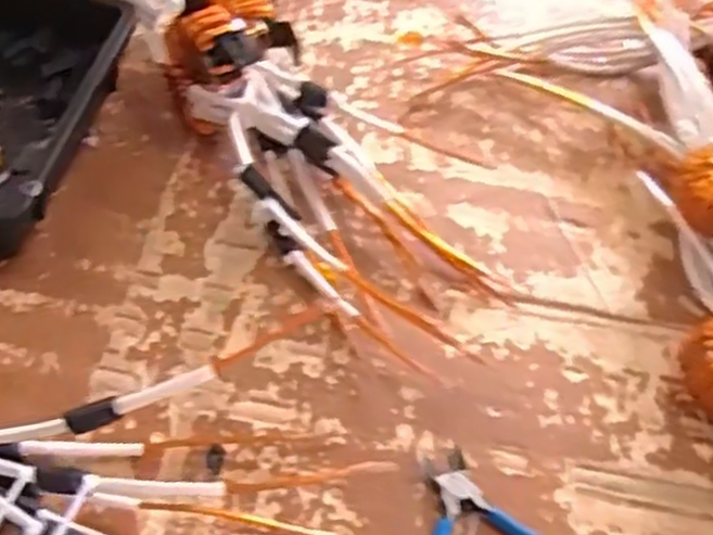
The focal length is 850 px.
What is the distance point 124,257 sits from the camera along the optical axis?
601mm

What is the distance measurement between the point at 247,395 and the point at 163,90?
0.933 ft

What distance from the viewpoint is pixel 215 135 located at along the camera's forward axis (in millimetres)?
682

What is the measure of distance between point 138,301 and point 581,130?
42.3 cm

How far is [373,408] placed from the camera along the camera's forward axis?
22.33 inches

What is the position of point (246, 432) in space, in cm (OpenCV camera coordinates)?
(-7.0, 10.5, 53.1)

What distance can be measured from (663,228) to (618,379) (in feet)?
0.51

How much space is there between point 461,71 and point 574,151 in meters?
0.12

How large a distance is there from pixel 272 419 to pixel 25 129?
309 mm

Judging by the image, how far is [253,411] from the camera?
0.55m

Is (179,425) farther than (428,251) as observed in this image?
No

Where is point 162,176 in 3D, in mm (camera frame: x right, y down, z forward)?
(-152, -71, 656)

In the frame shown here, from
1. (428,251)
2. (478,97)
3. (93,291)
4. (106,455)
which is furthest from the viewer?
(478,97)

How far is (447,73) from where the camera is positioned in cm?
78.3

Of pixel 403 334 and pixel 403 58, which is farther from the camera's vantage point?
pixel 403 58

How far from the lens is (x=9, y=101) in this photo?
661 millimetres

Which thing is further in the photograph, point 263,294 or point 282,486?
point 263,294

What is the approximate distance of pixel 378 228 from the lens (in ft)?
2.18

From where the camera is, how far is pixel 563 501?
55.5 cm

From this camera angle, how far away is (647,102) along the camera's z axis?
848mm

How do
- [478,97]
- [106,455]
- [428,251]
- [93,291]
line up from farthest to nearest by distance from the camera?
1. [478,97]
2. [428,251]
3. [93,291]
4. [106,455]

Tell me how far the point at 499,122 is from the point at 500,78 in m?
0.05

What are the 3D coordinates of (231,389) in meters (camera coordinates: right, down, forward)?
(-0.083, 0.080, 0.552)
